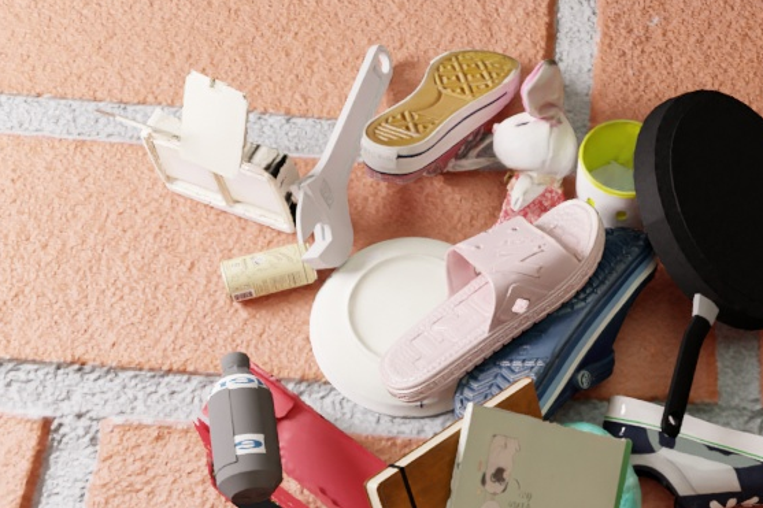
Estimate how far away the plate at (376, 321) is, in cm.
112.5
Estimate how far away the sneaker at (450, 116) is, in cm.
119.2
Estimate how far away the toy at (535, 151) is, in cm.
115.3
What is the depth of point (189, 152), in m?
1.059
